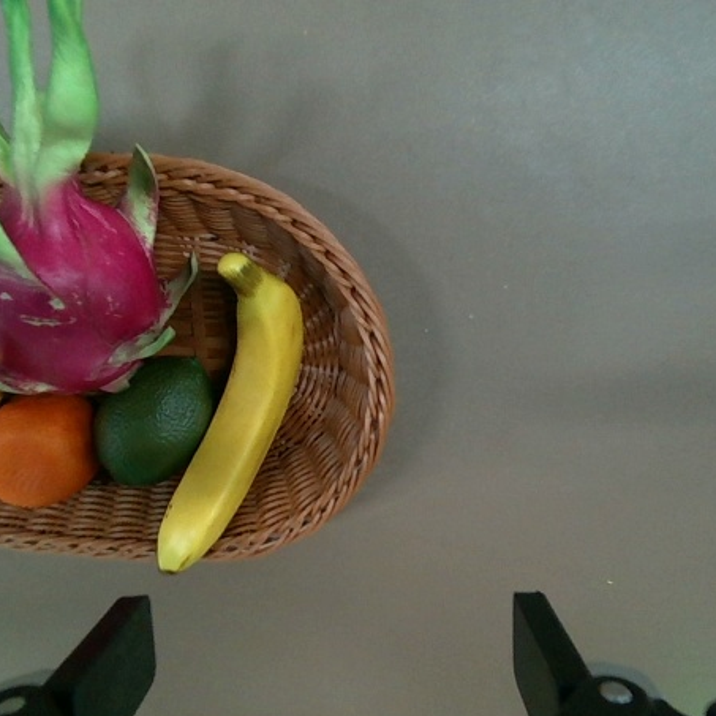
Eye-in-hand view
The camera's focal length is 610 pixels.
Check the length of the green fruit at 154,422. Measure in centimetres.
8.0 centimeters
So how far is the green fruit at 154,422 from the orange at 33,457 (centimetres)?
7.0 centimeters
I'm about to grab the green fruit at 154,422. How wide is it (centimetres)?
5.5 centimeters
